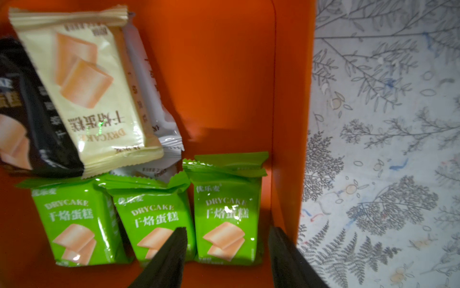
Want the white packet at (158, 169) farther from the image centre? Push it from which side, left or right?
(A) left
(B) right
(B) right
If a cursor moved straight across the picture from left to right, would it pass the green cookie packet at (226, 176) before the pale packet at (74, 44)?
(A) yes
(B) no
(B) no
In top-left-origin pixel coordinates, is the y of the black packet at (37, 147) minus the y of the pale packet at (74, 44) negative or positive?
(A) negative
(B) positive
(B) positive
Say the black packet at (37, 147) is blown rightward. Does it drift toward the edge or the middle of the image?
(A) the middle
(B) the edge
(A) the middle
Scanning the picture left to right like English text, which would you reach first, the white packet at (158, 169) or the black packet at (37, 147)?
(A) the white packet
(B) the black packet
(B) the black packet
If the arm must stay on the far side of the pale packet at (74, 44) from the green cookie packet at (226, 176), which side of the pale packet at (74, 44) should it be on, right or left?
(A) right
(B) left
(B) left
